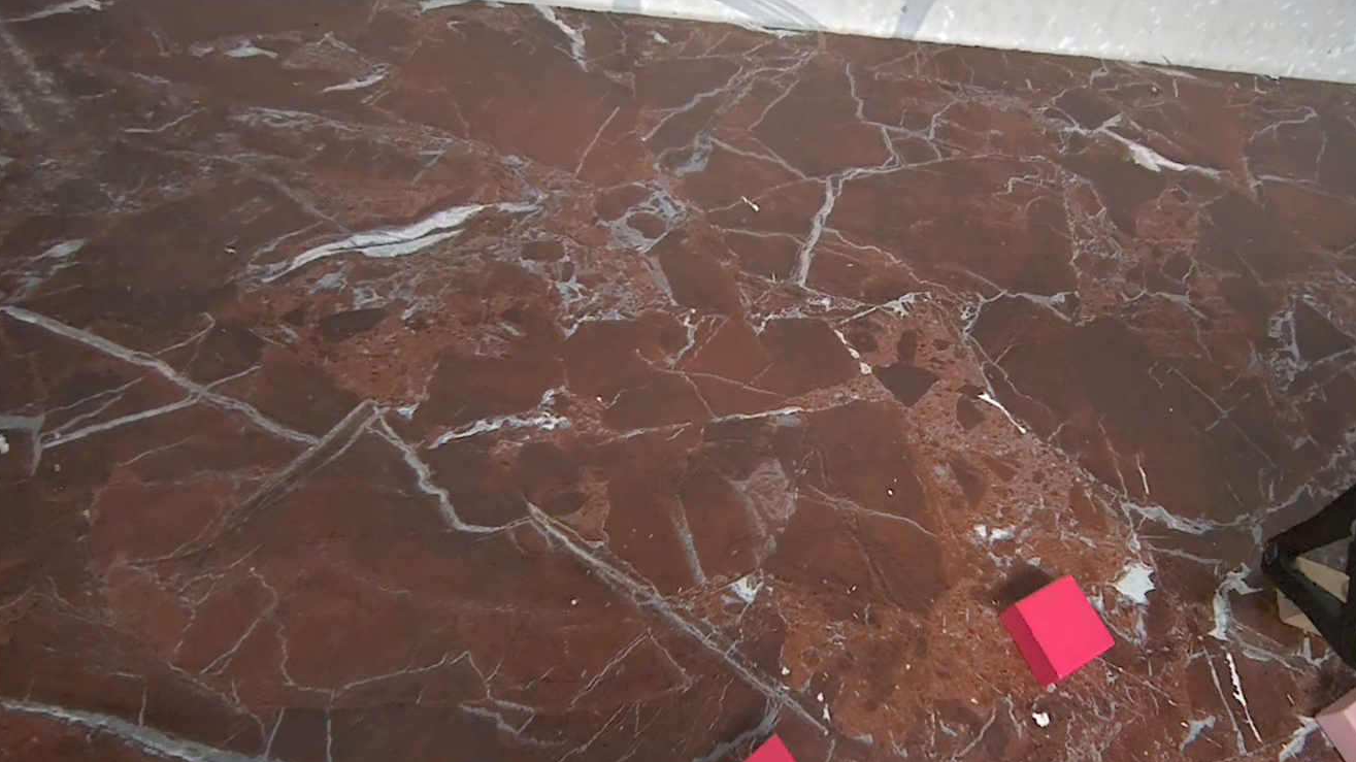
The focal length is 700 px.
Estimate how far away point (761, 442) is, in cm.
30.9
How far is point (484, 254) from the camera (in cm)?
33.5
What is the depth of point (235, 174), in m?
0.33
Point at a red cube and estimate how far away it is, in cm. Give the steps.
Position in the image: (1053, 622)
Edge pixels: (1022, 651), (1093, 607)
Size in the image = √((1093 − 1022)² + (651 − 607)²) = 84 px
Actual size ≈ 3.4 cm
Distance = focal length × actual size / size in the image = 700 × 3.4 / 84 = 28.3 cm
